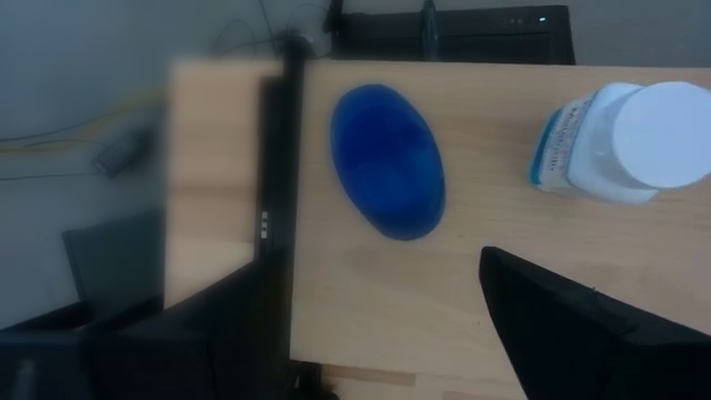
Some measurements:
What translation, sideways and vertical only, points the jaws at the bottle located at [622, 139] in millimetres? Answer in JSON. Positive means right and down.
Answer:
{"right_mm": 87, "down_mm": -33}
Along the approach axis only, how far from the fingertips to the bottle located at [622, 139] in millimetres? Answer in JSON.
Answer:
{"estimate_mm": 35}
